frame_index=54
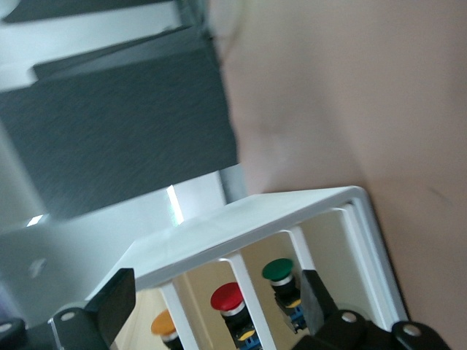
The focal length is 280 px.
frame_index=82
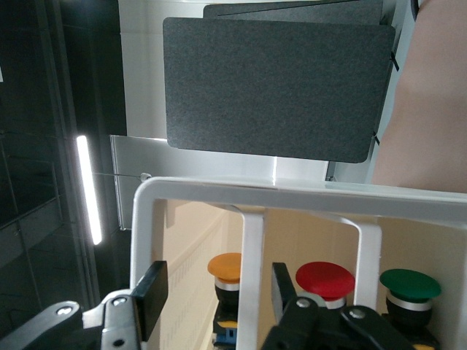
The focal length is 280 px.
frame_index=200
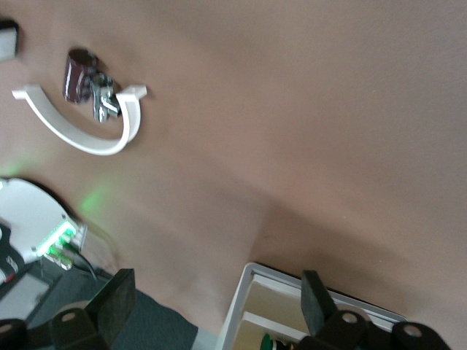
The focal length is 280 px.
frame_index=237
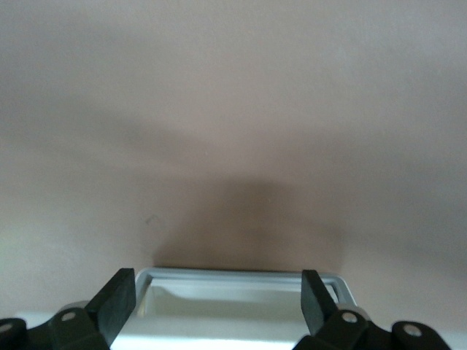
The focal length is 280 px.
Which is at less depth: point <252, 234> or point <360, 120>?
point <360, 120>
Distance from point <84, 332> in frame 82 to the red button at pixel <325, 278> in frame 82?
approx. 15.1 cm
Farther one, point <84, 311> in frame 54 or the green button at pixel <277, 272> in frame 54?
the green button at pixel <277, 272> in frame 54
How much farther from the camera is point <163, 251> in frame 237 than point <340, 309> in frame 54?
27.9 cm
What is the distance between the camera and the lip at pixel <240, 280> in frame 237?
approx. 38.4 cm
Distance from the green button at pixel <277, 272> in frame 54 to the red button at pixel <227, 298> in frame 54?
approx. 6.8 cm
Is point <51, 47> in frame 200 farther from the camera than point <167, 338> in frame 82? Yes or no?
yes
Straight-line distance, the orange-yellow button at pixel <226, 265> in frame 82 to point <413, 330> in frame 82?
approx. 14.3 cm
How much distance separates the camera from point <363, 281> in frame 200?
approx. 43.1 cm
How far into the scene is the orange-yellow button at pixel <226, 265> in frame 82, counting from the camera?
approx. 22.0 cm
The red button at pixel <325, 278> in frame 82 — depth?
approx. 19.5 cm
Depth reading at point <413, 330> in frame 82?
approx. 20.1 cm
